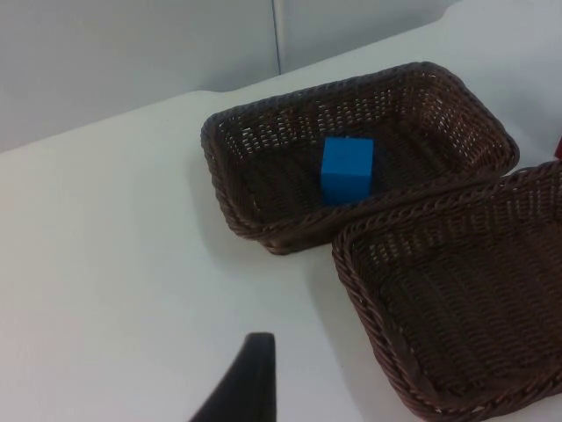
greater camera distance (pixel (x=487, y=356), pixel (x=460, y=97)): pixel (x=460, y=97)
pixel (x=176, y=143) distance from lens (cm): 68
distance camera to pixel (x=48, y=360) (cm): 49
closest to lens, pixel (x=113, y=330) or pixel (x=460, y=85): pixel (x=113, y=330)
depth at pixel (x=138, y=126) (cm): 70
